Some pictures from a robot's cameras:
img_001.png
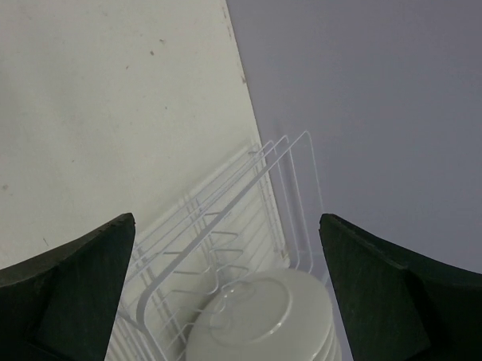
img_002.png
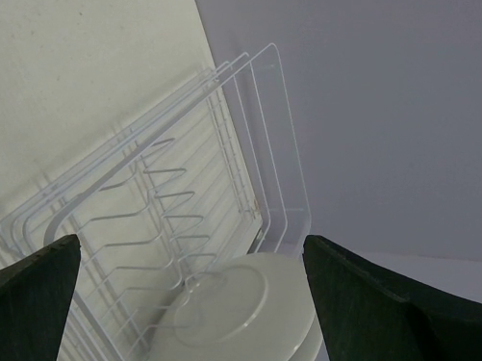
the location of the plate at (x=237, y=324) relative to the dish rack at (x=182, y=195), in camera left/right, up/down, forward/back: 5.7 cm to the right, 11.4 cm down and 16.4 cm back
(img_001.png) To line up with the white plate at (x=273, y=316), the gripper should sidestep right.
